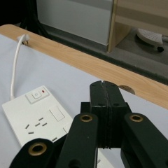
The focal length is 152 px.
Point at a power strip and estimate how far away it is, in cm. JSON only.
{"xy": [36, 117], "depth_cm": 25.1}
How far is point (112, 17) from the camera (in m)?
1.312
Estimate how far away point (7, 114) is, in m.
0.254
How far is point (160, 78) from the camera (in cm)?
132.3
